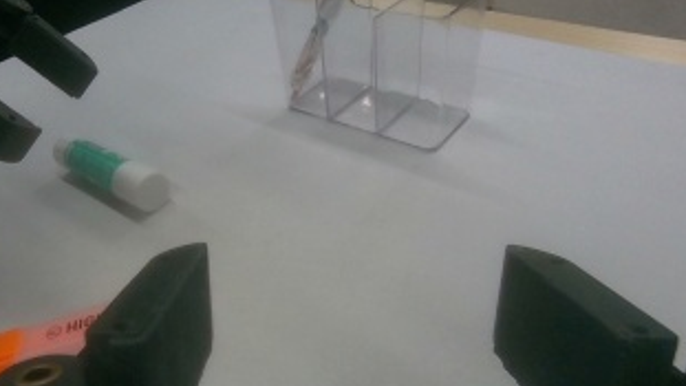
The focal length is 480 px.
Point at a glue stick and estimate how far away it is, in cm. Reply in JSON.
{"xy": [124, 177], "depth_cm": 29.0}
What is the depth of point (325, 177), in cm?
30.6
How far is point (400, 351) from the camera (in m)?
0.21
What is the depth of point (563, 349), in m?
0.08
